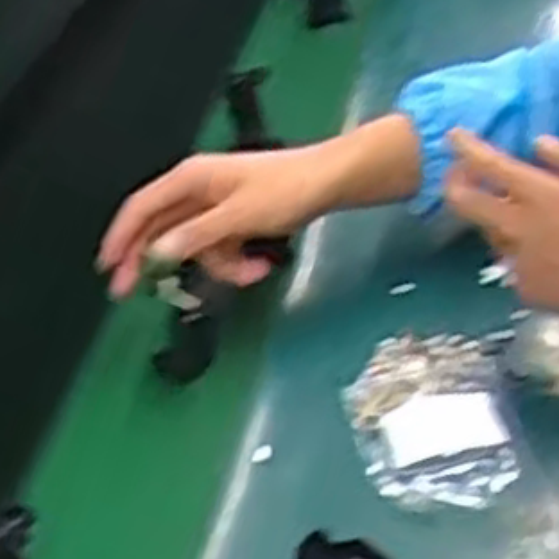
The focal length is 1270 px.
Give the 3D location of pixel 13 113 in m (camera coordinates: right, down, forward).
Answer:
(-0.302, -0.187, 1.536)

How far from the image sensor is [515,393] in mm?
792

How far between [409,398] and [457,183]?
0.138 metres

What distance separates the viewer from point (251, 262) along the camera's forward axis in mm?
877

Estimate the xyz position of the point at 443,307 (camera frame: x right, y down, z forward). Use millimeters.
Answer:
(114, 19, 883)

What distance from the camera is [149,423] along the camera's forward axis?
0.872 metres

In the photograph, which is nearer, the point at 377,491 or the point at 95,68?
the point at 377,491

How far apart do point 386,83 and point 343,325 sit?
1.252ft

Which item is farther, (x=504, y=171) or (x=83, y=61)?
(x=83, y=61)

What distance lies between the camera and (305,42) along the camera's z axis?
4.541 ft

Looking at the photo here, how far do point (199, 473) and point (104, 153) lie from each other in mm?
728

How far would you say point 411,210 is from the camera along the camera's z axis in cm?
90.9

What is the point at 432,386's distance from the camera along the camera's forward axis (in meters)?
0.798

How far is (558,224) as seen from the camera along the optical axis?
756 mm

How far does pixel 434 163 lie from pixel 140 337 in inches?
9.24

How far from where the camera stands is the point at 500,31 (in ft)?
4.363

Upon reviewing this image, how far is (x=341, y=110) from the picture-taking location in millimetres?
1464

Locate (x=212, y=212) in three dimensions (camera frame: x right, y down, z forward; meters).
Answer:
(-0.043, -0.043, 0.854)

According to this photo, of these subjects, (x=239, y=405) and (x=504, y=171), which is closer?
(x=504, y=171)

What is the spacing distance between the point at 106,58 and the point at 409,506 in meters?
0.994

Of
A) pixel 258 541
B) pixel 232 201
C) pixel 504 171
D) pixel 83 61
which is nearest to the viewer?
pixel 258 541

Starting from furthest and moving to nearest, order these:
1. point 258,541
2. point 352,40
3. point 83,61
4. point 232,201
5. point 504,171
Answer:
point 83,61, point 352,40, point 232,201, point 504,171, point 258,541

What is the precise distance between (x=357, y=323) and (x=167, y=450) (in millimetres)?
158
